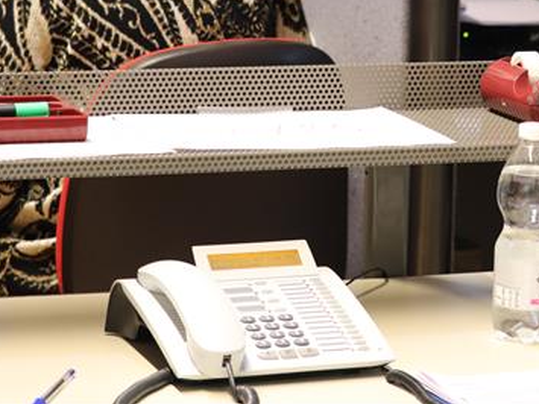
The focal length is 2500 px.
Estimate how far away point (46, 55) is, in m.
2.961
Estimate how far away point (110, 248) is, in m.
2.596
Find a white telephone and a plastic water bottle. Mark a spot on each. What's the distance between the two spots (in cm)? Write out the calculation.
White telephone: at (248, 313), depth ≈ 237.8 cm
Plastic water bottle: at (529, 240), depth ≈ 245.5 cm
Difference across the image ≈ 27.6 cm
Depth difference = 245.5 − 237.8 = 7.7 cm
Straight-line distance = √(difference across the image² + depth difference²) = √(27.6² + 7.7²) = 28.7 cm
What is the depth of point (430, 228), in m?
2.846
